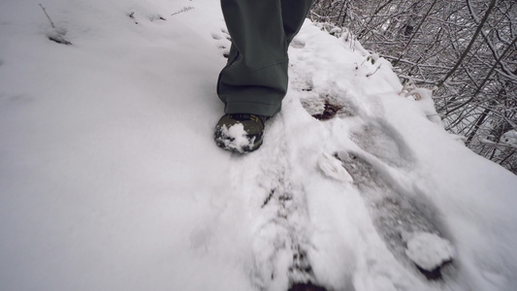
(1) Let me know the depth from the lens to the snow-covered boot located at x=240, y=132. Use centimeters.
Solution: 53.4 centimeters
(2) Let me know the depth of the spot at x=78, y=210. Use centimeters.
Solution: 36.0 centimeters
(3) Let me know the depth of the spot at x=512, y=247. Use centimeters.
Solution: 38.8 centimeters
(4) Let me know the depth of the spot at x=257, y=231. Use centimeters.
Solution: 42.3 centimeters
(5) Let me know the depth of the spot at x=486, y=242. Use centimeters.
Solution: 39.9 centimeters
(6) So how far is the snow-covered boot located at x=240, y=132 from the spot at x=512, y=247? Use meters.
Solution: 0.511 meters
